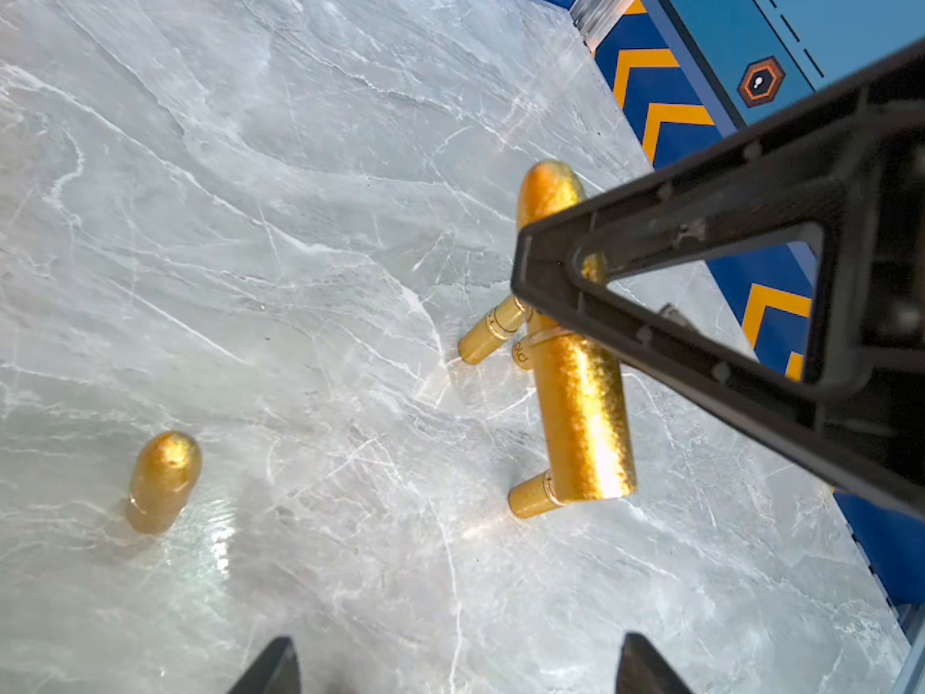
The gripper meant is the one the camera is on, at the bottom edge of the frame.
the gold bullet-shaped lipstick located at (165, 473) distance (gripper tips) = 11 cm
